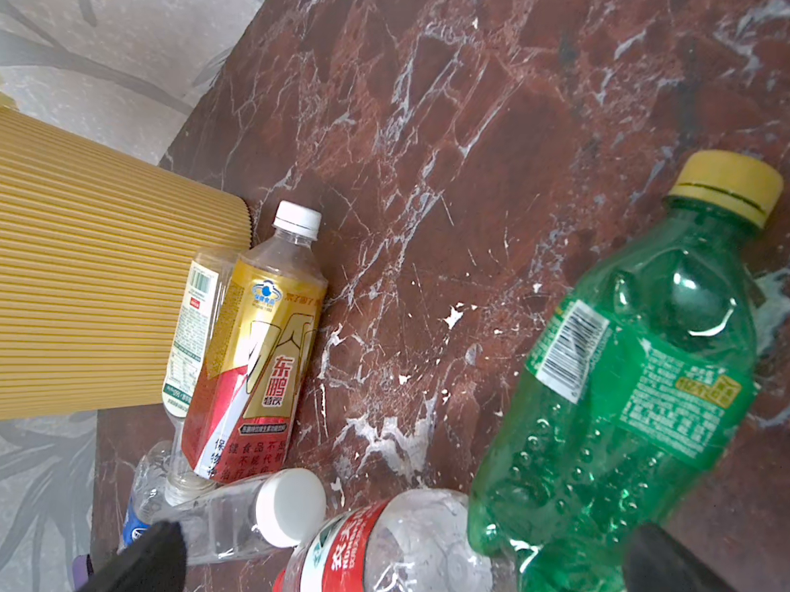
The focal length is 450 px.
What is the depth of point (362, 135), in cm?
33.6
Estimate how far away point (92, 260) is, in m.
0.34
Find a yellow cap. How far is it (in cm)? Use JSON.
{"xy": [730, 181], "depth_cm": 14.8}
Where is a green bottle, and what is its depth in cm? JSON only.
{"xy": [636, 388], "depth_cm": 15.9}
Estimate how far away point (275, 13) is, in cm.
46.6
